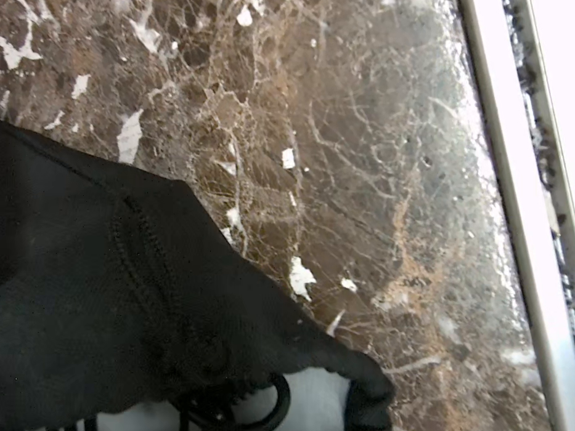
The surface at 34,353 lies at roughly 9.8 centimetres from the camera.
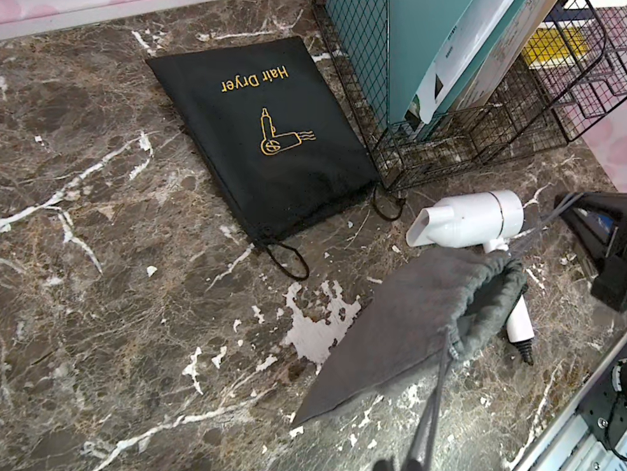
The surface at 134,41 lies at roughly 57.6 centimetres from the camera.
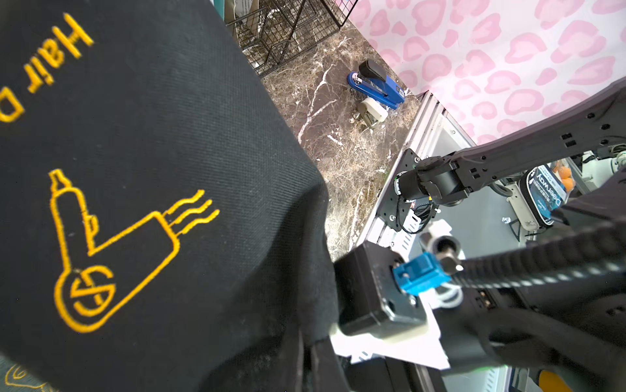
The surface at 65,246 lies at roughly 9.9 centimetres from the camera.
